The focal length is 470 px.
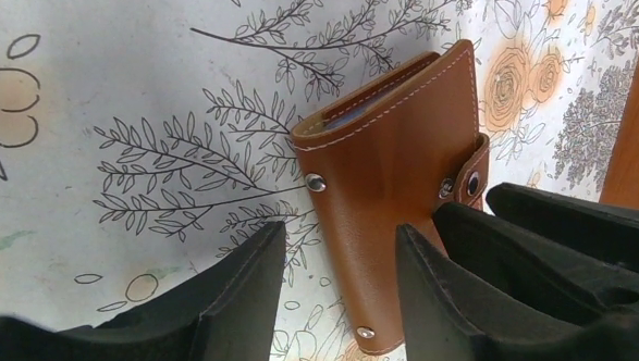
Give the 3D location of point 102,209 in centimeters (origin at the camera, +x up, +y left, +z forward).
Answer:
(-0.7, 5.2, 11.5)

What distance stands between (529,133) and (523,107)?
2.1 centimetres

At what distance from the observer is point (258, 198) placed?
0.473 ft

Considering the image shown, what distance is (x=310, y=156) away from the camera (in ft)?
0.453

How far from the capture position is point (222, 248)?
14.1 cm

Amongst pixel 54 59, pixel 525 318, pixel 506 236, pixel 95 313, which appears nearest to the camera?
pixel 525 318

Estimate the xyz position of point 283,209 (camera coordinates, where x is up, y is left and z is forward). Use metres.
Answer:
(-0.009, 0.011, 0.152)

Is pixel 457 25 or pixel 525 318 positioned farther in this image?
pixel 457 25

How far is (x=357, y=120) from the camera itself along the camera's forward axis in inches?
5.34

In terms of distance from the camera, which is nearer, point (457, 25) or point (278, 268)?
point (278, 268)

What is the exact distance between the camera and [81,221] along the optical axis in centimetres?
11.3

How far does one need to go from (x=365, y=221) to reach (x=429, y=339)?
0.066 m

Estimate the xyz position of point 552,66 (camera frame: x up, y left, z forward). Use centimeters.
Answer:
(6.1, -12.5, 24.2)

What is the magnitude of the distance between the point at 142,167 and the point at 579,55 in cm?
25.1

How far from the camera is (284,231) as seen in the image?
151mm

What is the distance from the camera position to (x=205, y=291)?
91 mm

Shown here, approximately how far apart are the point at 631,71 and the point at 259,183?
0.317 meters

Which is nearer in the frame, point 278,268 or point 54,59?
point 54,59

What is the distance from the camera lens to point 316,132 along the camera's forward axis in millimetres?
143

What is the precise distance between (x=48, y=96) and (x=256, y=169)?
2.24 inches

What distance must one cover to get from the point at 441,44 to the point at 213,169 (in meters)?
0.102

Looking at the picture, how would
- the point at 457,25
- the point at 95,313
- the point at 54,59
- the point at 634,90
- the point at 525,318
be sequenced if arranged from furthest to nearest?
1. the point at 634,90
2. the point at 457,25
3. the point at 95,313
4. the point at 54,59
5. the point at 525,318

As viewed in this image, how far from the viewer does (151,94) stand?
0.114 meters
